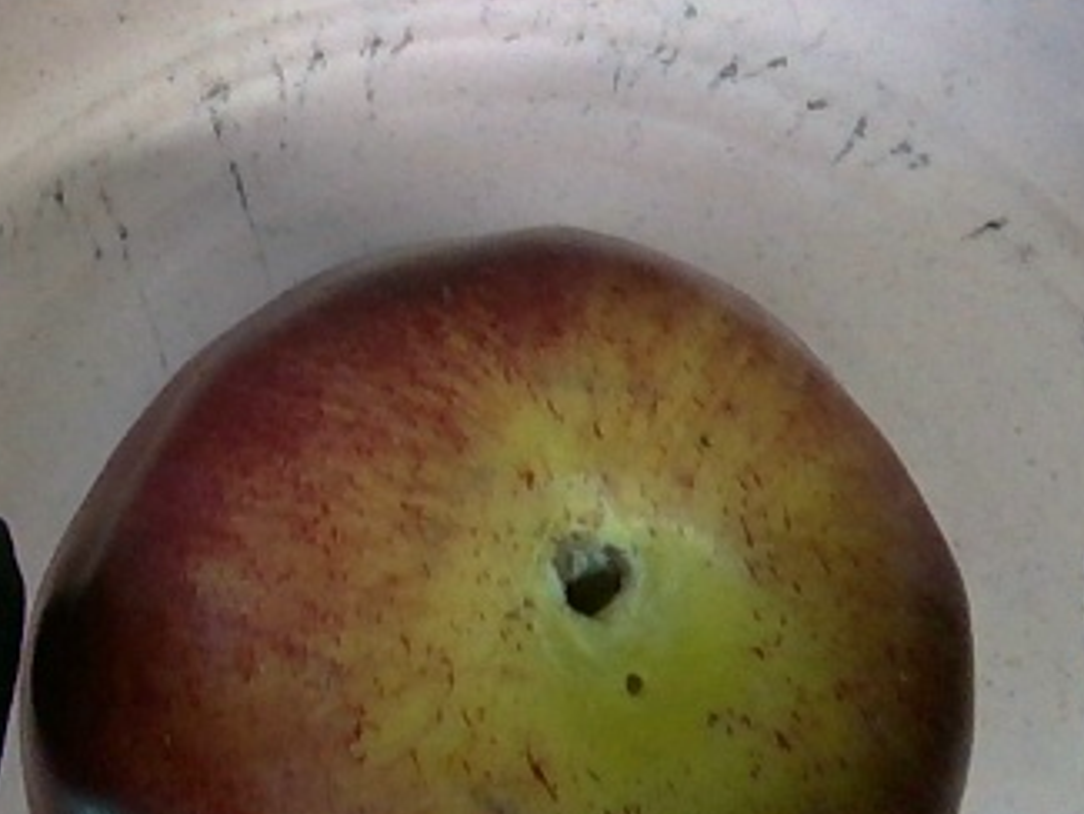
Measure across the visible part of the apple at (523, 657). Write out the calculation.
Physical size ≈ 6.8 cm
Edges: (35, 657), (972, 657)
Size in pixels = 972 - 35 = 937 px
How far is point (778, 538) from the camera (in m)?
0.092
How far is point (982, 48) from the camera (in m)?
0.171
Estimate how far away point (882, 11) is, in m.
0.173
